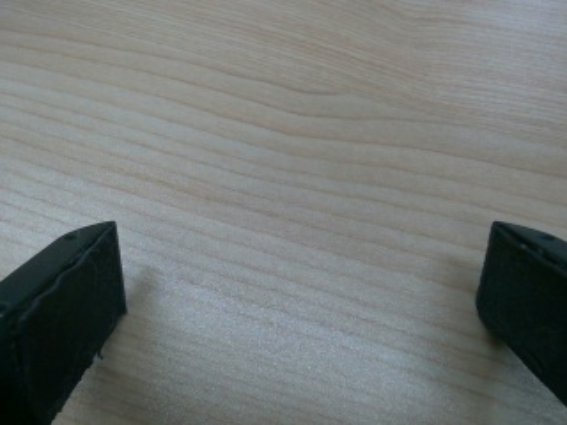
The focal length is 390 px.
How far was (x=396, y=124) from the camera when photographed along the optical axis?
0.409 ft

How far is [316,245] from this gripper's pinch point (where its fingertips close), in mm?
10

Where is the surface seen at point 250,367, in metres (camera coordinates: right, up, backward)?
(-0.008, -0.036, -0.090)

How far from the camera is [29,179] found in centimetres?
11.1

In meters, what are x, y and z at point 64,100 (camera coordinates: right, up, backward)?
(-0.074, 0.038, -0.126)

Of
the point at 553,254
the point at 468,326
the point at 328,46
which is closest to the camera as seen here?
the point at 553,254

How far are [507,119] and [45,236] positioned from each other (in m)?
0.145

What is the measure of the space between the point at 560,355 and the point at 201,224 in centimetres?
8.3

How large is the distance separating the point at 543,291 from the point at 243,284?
0.063 m

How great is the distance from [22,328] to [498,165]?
12.5 cm

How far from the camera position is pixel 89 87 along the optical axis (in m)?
0.128

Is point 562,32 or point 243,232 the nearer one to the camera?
point 243,232

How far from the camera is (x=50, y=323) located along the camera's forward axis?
5.9cm

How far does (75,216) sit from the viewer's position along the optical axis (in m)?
0.106

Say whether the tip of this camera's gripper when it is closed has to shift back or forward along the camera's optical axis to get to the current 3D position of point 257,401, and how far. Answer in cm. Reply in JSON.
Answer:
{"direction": "back", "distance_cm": 2.6}

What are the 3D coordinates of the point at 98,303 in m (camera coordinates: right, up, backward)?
(-0.036, -0.018, -0.074)

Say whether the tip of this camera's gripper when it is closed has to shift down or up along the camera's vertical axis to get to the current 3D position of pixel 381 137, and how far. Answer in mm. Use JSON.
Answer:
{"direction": "up", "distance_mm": 30}

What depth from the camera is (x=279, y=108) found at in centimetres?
12.6

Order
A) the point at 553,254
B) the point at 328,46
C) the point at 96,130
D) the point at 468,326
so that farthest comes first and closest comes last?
the point at 328,46 → the point at 96,130 → the point at 468,326 → the point at 553,254

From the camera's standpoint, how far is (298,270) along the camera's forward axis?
0.333ft

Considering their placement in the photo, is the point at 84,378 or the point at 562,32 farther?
the point at 562,32

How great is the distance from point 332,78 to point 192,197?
0.064m

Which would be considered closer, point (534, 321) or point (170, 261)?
point (534, 321)

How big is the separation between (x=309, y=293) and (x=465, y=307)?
0.129 feet

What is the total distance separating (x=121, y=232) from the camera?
10.5cm

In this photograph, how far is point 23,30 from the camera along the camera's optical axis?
0.141 metres

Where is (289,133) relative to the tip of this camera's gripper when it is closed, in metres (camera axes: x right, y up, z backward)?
(-0.002, 0.031, -0.009)
